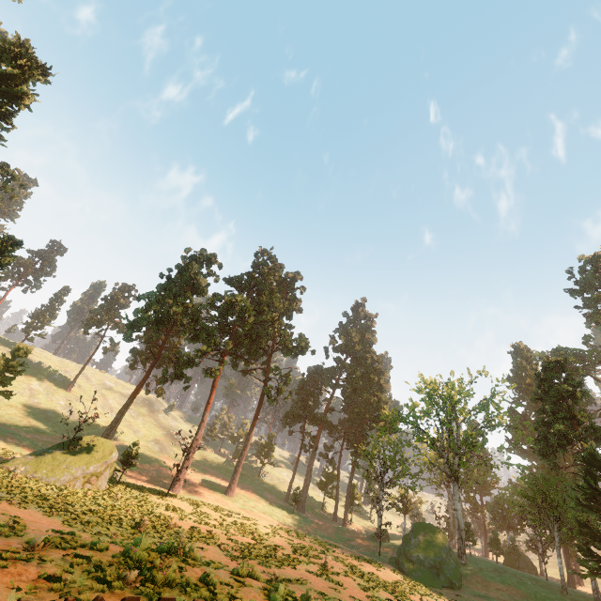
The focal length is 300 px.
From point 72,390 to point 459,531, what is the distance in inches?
2760

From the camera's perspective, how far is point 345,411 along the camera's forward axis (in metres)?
61.7

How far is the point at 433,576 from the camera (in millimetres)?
29578

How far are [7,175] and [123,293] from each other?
33.8 m

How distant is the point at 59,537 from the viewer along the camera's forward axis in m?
8.37

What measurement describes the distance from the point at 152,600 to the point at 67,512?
13.9 metres

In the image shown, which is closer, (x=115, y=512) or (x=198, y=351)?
(x=115, y=512)

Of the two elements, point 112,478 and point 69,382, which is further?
point 69,382

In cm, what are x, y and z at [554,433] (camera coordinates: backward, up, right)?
(-3375, -1492, 2853)

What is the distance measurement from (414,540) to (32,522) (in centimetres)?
3632

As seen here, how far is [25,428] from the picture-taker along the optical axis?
127ft

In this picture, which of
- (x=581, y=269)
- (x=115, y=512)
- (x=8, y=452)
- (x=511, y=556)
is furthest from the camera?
(x=581, y=269)

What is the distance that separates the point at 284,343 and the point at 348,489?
28.0 meters

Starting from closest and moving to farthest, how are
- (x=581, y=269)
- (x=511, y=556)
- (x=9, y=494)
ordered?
(x=9, y=494) → (x=511, y=556) → (x=581, y=269)

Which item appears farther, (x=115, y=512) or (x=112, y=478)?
(x=112, y=478)

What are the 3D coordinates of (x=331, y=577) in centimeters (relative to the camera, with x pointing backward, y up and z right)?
(-1994, -1835, 202)

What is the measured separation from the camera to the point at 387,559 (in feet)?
115

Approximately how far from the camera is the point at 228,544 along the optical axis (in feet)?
64.2

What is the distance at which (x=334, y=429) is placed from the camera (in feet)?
190

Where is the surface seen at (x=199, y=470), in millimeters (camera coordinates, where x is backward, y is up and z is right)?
(-51125, -28838, -17175)

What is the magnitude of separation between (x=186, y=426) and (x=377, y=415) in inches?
2023

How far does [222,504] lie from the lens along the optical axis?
116 ft

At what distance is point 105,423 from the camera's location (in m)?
53.3
